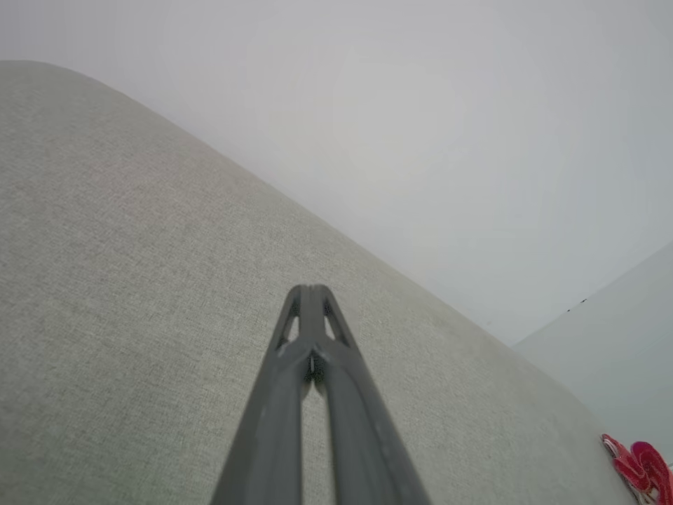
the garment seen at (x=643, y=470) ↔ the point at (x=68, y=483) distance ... 26.6 in.
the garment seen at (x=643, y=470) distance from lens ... 19.1 in.
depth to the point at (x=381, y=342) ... 12.6 in.
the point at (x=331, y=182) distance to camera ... 23.9 in.
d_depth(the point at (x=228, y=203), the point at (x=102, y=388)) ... 6.9 in.
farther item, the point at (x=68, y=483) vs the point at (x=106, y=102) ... The point at (x=106, y=102).
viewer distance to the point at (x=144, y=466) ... 6.1 in.
